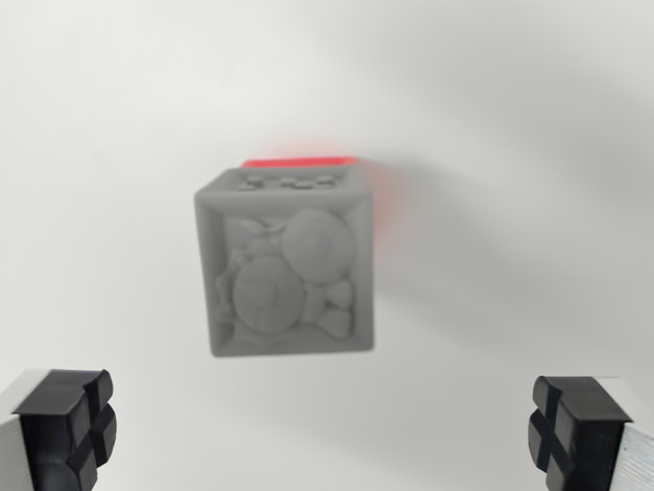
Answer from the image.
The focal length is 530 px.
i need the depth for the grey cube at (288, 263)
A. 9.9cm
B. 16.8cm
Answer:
B.
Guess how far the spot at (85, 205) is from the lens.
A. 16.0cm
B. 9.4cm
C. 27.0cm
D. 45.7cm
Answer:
C.
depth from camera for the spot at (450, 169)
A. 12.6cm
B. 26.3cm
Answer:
B.
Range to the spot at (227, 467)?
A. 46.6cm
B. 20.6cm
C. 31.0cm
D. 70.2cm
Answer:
C.
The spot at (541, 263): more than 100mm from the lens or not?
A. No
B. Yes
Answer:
B.
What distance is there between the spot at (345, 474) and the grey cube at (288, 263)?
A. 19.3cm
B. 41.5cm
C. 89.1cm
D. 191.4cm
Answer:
A.
